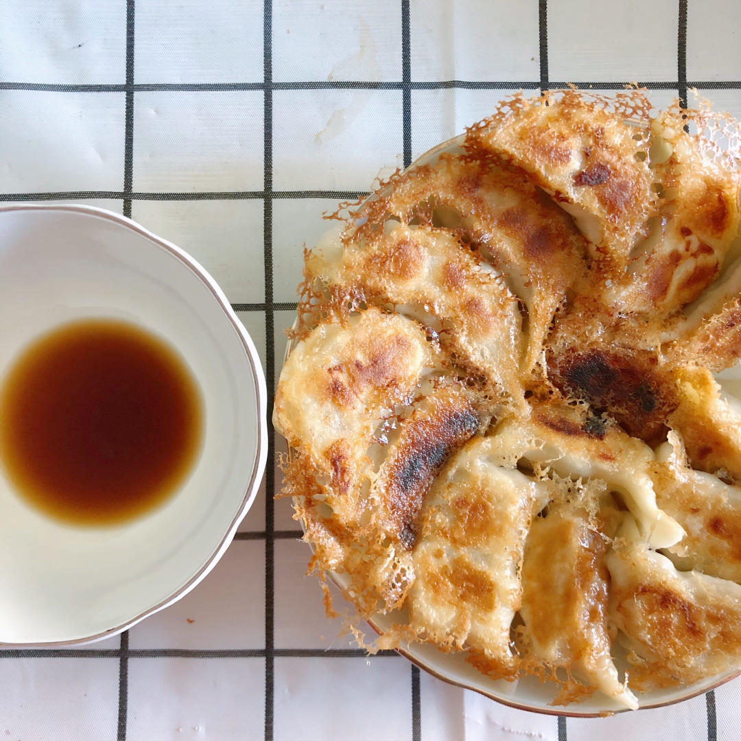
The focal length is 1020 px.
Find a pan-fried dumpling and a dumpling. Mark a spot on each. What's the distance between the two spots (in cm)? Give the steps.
Pan-fried dumpling: at (473, 555), depth ≈ 39.6 cm
Dumpling: at (490, 230), depth ≈ 40.3 cm
Gap in the image plane ≈ 12.8 cm
Depth gap = 40.3 − 39.6 = 0.7 cm
Distance = √(gap in the image plane² + depth gap²) = √(12.8² + 0.7²) = 12.8 cm
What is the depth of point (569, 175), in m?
0.393
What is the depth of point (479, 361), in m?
0.405
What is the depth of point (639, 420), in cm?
41.6
